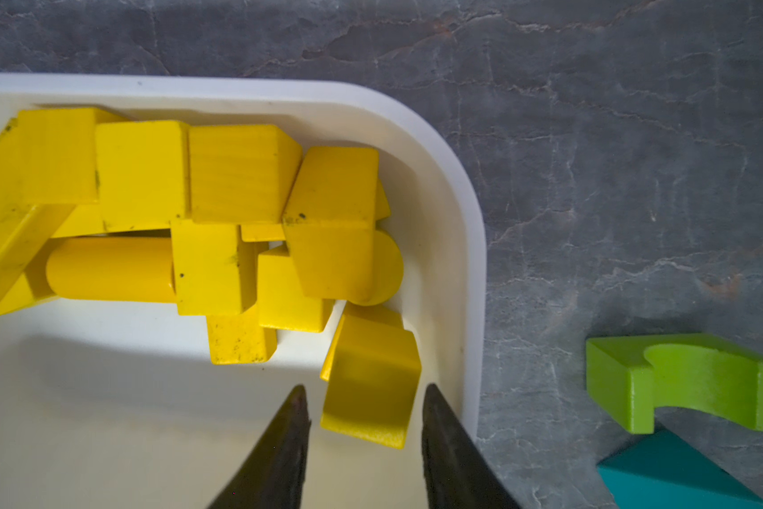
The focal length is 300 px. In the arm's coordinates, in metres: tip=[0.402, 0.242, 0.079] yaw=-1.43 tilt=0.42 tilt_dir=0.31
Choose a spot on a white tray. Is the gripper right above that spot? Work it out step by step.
White tray: pixel (465, 233)
Going straight down, the gripper lands at: (371, 331)
Offset right in the picture ≈ 0.030 m
Offset up in the picture ≈ 0.052 m
Picture right, in the arm's axes = (cos(yaw), sin(yaw)) = (cos(-1.43), sin(-1.43)) = (0.140, -0.990)
Picture up, in the arm's axes = (-sin(yaw), cos(yaw)) = (0.990, 0.140)
Move = offset right · picture right + offset up · picture up = 0.030 · (0.140, -0.990) + 0.052 · (0.990, 0.140) = (0.056, -0.022) m
Target = tip + move = (0.402, 0.242) + (0.056, -0.022) = (0.458, 0.220) m
Length of the move = √(0.056² + (-0.022)²) = 0.060 m
Lined up (within 0.02 m)? 0.060 ≥ 0.02, so no
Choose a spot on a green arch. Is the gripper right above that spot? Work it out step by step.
Green arch: pixel (682, 381)
Going straight down, the gripper lands at: (371, 331)
Offset right in the picture ≈ 0.146 m
Offset up in the picture ≈ -0.014 m
Picture right, in the arm's axes = (cos(yaw), sin(yaw)) = (cos(-1.43), sin(-1.43)) = (0.140, -0.990)
Picture up, in the arm's axes = (-sin(yaw), cos(yaw)) = (0.990, 0.140)
Move = offset right · picture right + offset up · picture up = 0.146 · (0.140, -0.990) + (-0.014) · (0.990, 0.140) = (0.007, -0.146) m
Target = tip + move = (0.402, 0.242) + (0.007, -0.146) = (0.409, 0.096) m
Length of the move = √(0.007² + (-0.146)²) = 0.146 m
Lined up (within 0.02 m)? 0.146 ≥ 0.02, so no
